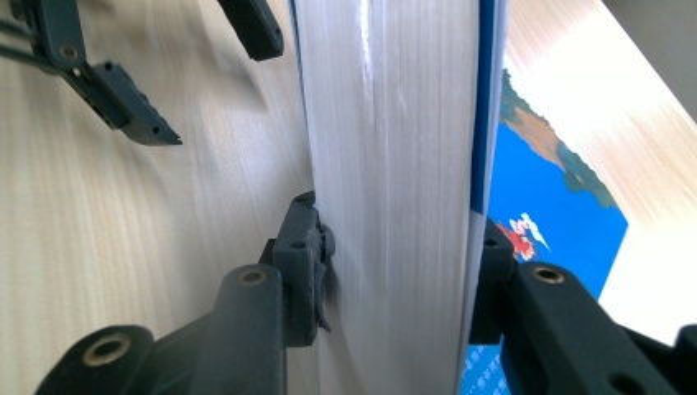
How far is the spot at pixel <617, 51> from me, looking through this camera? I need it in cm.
It's about 40.0 centimetres away.
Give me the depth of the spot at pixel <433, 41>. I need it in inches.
Close to 2.4 inches.
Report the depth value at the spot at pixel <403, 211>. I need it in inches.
Somewhere near 2.8 inches.
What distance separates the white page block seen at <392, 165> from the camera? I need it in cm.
Depth: 7.1 centimetres.
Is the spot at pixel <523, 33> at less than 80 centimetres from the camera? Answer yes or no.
yes
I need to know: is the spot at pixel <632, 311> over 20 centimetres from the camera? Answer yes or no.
yes
